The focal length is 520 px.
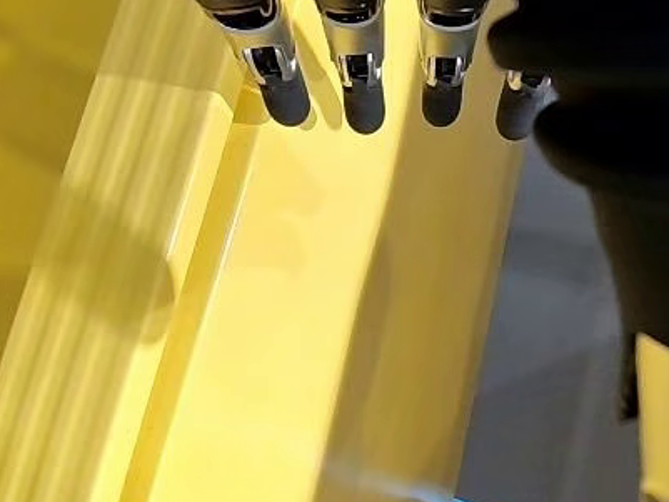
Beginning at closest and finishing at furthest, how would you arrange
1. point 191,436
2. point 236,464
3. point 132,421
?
point 132,421 → point 191,436 → point 236,464

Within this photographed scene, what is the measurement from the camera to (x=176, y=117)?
154mm

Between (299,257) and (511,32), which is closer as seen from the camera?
(511,32)

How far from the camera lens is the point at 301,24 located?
0.176 meters

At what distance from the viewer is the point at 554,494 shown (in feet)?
2.206

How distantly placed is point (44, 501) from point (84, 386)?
2.9 cm

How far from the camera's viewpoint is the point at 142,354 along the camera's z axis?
0.146m

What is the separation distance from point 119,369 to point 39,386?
0.077 ft

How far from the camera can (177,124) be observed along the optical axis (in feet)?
0.504

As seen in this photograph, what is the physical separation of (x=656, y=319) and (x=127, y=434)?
0.134m

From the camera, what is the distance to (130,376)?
0.145 m

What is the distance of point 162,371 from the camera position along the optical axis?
15.3 cm

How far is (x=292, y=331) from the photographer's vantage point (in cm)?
21.0

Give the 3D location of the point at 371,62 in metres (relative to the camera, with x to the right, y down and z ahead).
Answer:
(0.010, -0.052, 0.142)

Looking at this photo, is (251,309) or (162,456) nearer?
(162,456)

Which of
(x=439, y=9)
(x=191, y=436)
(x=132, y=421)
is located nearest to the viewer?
(x=439, y=9)

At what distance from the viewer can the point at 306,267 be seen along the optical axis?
209 mm

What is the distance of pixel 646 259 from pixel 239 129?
0.130 m

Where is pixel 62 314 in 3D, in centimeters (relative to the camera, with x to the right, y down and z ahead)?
(-7.3, 1.7, 15.2)

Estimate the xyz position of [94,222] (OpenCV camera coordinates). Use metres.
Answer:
(-0.066, -0.008, 0.155)

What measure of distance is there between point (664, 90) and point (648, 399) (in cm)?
4.0

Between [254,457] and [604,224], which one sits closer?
[604,224]

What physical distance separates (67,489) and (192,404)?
0.119 ft
